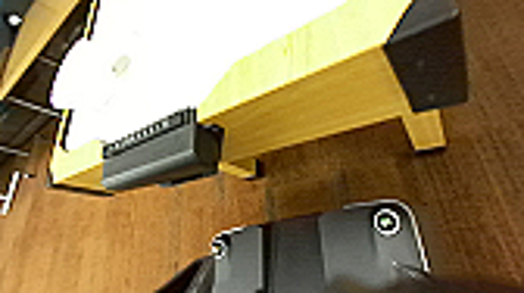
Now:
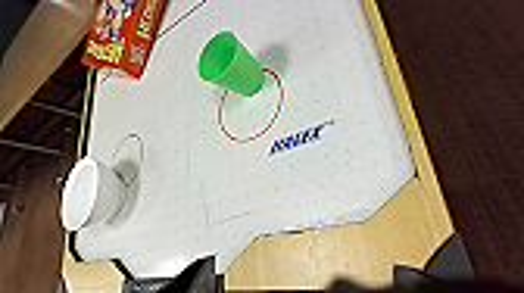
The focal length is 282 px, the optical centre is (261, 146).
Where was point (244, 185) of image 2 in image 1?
[227, 24]
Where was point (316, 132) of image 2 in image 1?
out of view
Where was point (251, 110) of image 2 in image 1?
out of view
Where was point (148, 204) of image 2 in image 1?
[135, 79]
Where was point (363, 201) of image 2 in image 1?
out of view
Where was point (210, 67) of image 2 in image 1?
out of view
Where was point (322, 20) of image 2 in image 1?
out of view
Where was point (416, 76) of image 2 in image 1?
hidden
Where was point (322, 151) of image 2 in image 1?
out of view
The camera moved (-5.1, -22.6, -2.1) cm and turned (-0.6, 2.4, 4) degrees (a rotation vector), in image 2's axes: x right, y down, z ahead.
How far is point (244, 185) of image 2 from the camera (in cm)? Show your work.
Same point in image 1: (227, 24)
Lens distortion: small
Corrected for the turn = (227, 24) rotated by (0.6, -2.4, -4) degrees = (206, 23)
Shift in y = 23 - 185 = -162 px
Pixels from centre = 23 - 146 = -123 px
Depth = (focal length × move down - pixels from centre × move ahead) / shift = (282 × (-22.6) - (-123) × (-2.1)) / (-162) = (-6373.2 - 258.3) / (-162) = -6631.5 / (-162) = 40.9 cm
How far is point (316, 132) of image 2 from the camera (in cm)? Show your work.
Same point in image 1: out of view, so can't triangulate
Depth by eye ≈ 35.6 cm
